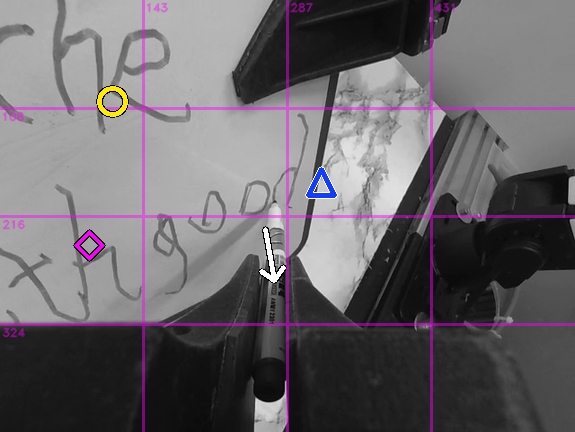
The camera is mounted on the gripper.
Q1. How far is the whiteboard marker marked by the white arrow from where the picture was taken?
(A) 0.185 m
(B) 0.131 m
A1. (B) 0.131 m

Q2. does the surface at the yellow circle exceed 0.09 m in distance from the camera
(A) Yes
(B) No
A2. (A) Yes

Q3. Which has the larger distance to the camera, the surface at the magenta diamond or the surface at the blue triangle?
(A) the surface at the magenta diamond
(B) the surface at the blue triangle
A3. (B) the surface at the blue triangle

